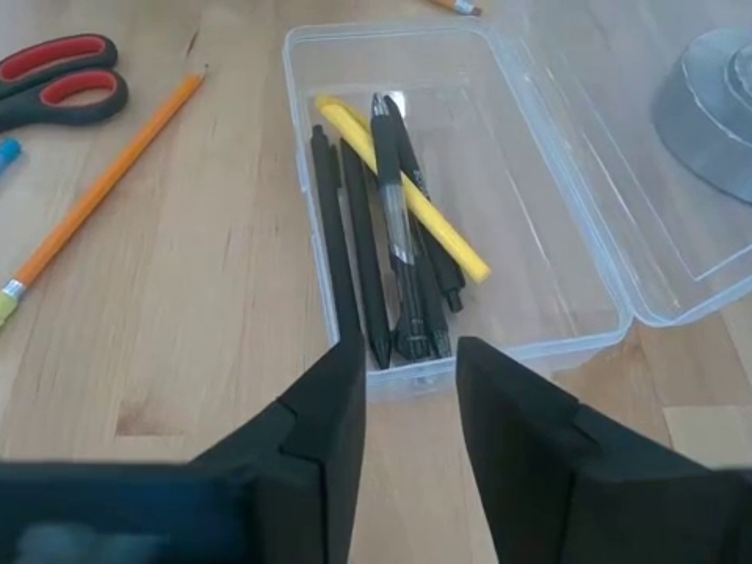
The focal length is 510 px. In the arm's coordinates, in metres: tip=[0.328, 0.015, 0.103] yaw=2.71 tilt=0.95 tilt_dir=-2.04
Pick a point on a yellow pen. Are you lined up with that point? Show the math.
Yellow pen: pixel (444, 234)
Where the gripper would land, going straight down: (382, 485)
Offset right in the picture ≈ 0.030 m
Offset up in the picture ≈ 0.112 m
Picture right, in the arm's axes = (cos(yaw), sin(yaw)) = (cos(2.71), sin(2.71)) = (-0.908, 0.418)
Picture up, in the arm's axes = (-sin(yaw), cos(yaw)) = (-0.418, -0.908)
Move = offset right × picture right + offset up × picture up = 0.030 × (-0.908, 0.418) + 0.112 × (-0.418, -0.908) = (-0.074, -0.089) m
Target = tip + move = (0.328, 0.015) + (-0.074, -0.089) = (0.254, -0.074) m
Distance to move = √((-0.074)² + (-0.089)²) = 0.116 m
Lined up (within 0.02 m)? 0.116 ≥ 0.02, so no
